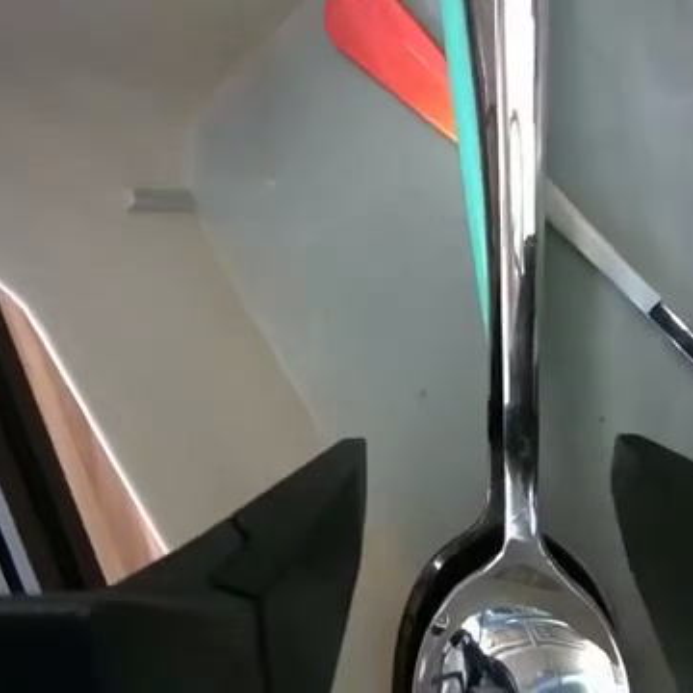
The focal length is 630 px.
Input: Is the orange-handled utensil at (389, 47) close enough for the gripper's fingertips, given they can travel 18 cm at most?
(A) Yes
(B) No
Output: (A)
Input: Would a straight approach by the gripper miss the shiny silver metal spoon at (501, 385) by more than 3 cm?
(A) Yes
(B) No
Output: (B)
